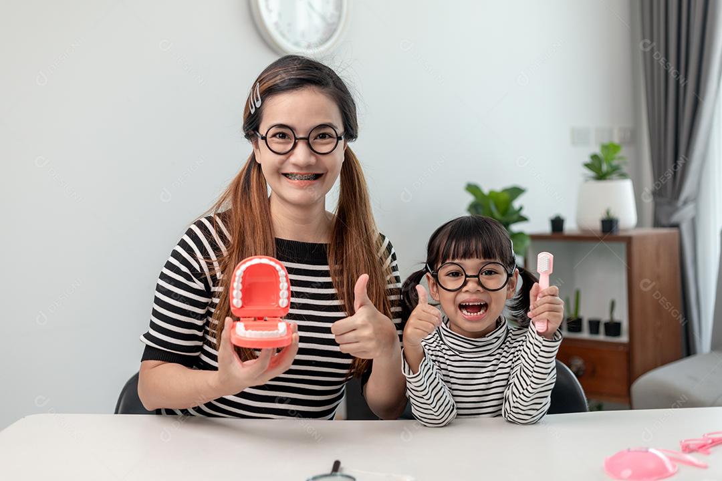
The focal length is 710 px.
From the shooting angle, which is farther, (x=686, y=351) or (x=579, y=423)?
(x=686, y=351)

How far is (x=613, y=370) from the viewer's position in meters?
3.46

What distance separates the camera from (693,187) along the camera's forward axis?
3998 mm

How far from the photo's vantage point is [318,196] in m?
1.46

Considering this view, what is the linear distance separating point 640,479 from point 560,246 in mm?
2909

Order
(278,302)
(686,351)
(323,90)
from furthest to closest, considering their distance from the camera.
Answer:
(686,351) → (323,90) → (278,302)

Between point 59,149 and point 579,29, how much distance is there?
9.88 feet

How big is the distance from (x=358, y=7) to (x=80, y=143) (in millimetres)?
1393

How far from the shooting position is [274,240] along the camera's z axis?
5.03 feet

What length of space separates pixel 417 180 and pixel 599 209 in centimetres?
100

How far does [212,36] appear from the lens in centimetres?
266

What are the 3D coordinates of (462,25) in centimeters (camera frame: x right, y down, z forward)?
(51, -107, 353)

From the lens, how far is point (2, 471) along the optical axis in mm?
1167

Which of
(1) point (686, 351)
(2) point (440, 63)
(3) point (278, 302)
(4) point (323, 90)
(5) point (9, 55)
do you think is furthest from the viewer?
(1) point (686, 351)

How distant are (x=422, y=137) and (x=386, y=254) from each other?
6.00ft

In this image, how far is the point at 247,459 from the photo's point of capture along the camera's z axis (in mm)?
1189

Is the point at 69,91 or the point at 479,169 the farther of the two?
the point at 479,169

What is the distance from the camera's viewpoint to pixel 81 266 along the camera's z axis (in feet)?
7.79

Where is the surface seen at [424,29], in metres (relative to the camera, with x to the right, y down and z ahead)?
(0.30, -1.00, 3.36)

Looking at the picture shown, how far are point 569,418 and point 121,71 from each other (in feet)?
6.03

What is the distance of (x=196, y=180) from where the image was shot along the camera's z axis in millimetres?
2658

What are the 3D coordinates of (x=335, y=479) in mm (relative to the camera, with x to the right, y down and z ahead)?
(-39, 362, 1073)

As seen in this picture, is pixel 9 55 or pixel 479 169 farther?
pixel 479 169
